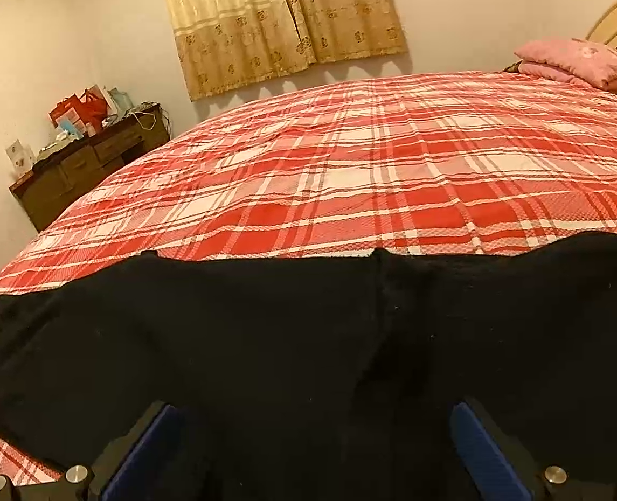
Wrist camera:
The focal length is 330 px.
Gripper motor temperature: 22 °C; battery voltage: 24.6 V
Query: I'd like the distance from the camera to the point at (210, 56). I need it in centimeters. No need to be exact. Reply in plain English.
Result: From where the picture was taken, the point at (210, 56) is about 201 centimeters away.
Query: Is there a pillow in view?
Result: Yes, there is a pillow at the right.
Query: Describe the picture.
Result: A dark garment lies spread on a bed with a plaid cover, with a curtain, a pink pillow and a cluttered wooden desk behind it, and gripper fingers at the bottom edge.
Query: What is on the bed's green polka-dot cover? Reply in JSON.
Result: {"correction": "the cover is red and white plaid, not green polka-dot", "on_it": ["black garment", "pink pillow"]}
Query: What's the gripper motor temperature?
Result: The gripper motor temperature is 22 °C.
